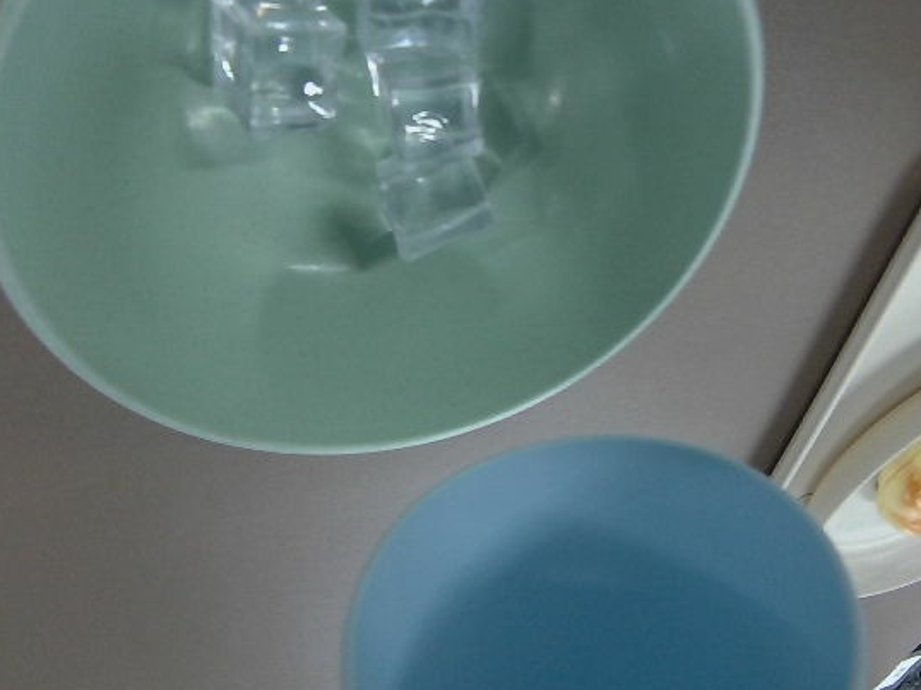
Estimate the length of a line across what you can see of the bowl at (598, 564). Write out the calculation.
Real size ≈ 9.7 cm
Opposite edges: (368, 567), (843, 567)
Apparent size = 843 - 368 = 475 px
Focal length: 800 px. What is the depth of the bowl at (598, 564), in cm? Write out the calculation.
Depth = focal length · real size / apparent size = 800 · 9.7 / 475 = 16.3 cm
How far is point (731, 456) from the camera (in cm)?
35.1
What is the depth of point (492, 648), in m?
0.152
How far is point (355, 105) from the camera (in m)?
0.180
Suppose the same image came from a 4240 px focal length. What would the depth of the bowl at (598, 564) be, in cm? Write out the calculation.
Depth = focal length · real size / apparent size = 4240 · 9.7 / 475 = 86.6 cm
